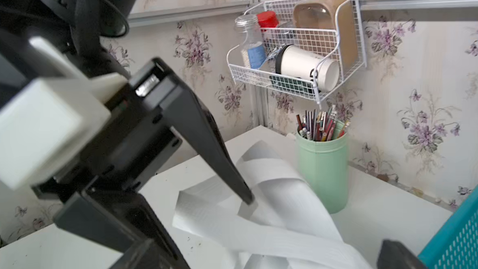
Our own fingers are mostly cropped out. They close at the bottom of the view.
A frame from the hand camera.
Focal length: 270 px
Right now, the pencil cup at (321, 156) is 44.0 centimeters from the gripper tips.
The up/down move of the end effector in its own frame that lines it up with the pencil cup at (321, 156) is 23.3 centimeters down.
